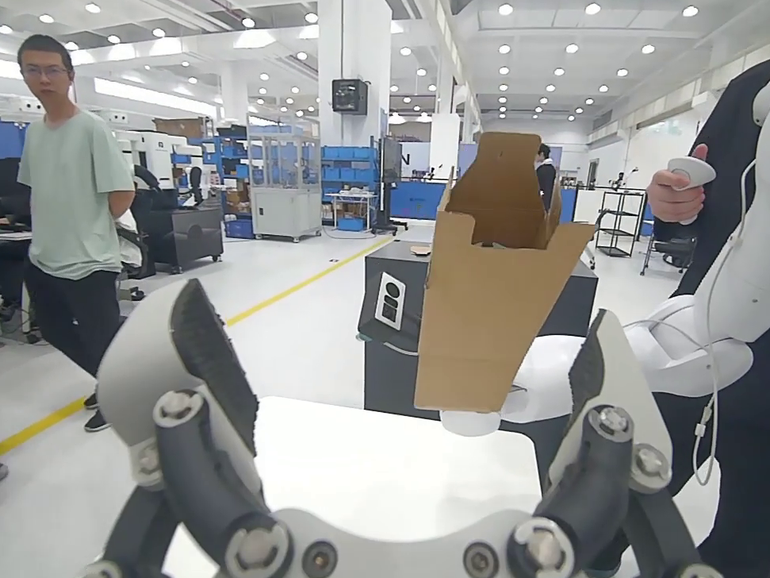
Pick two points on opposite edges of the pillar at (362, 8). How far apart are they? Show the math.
Actual span ≈ 101.0 cm
Edges: (319, 8), (388, 8)
Span in the image = 388 - 319 = 69 px
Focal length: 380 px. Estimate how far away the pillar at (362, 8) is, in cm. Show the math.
Depth = focal length · actual span / span in the image = 380 · 101.0 / 69 = 556.2 cm
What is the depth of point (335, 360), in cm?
239.6
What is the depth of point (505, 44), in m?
6.804
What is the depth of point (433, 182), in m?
6.949
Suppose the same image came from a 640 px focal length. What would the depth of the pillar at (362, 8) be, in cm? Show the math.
Depth = focal length · actual span / span in the image = 640 · 101.0 / 69 = 936.8 cm
